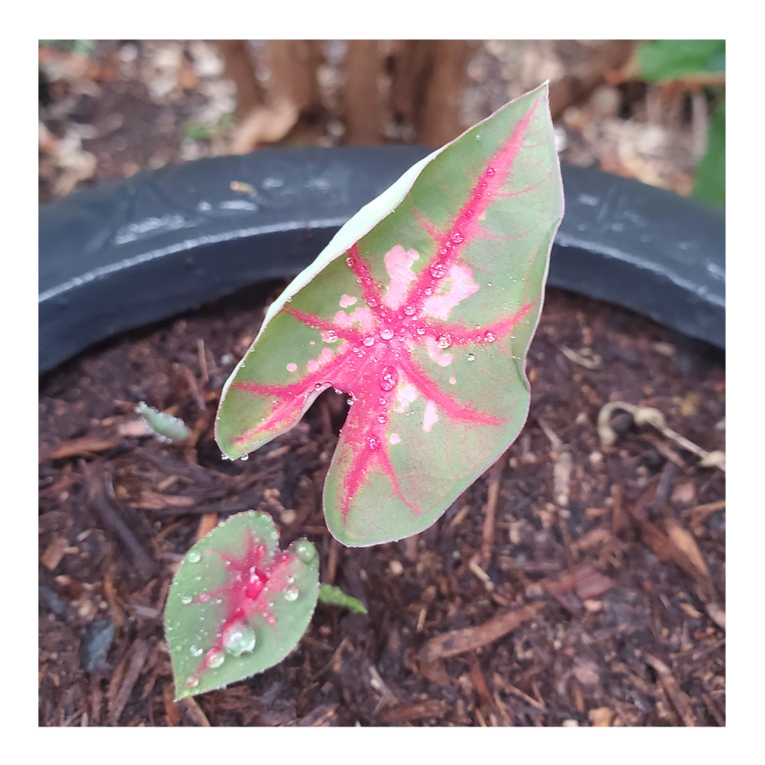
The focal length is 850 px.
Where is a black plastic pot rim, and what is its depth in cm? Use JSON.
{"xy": [301, 215], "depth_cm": 23.0}
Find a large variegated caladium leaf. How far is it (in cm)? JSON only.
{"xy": [415, 328], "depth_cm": 17.8}
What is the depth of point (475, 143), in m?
0.17
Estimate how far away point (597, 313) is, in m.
0.26
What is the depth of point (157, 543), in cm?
22.4
